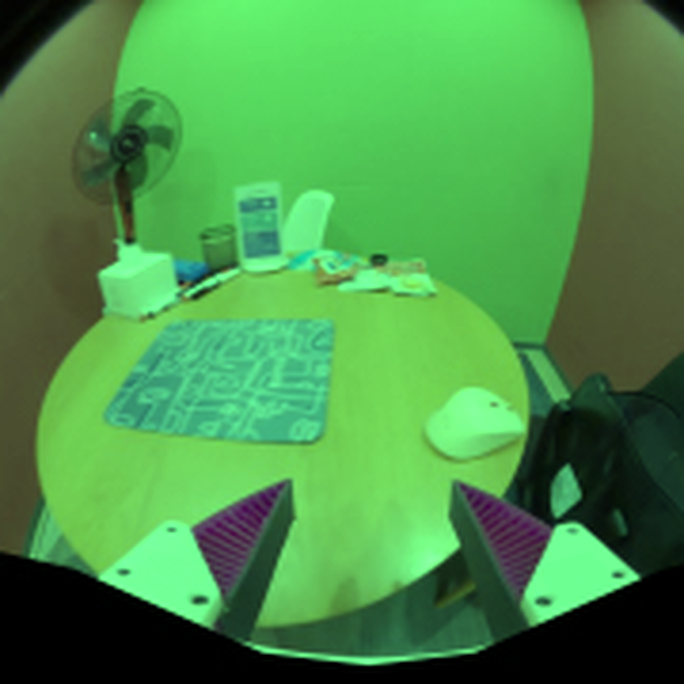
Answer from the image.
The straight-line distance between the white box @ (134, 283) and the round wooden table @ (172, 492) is 42.8cm.
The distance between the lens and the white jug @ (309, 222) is 111.1cm.
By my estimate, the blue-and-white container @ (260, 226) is 67.7cm from the camera.
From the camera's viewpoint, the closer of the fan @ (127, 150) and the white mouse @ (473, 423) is the white mouse.
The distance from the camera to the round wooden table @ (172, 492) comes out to 27.2cm.
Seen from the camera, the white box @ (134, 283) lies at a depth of 53.0cm.
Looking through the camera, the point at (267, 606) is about 18.8cm away.
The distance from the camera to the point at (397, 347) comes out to 47.7cm.
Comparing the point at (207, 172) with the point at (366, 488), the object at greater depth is the point at (207, 172).
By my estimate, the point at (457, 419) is 31.2cm from the camera.
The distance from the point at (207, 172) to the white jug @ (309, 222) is 65.5cm.
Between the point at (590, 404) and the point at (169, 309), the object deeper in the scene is the point at (169, 309).
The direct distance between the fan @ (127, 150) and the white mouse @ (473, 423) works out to 123.8cm.
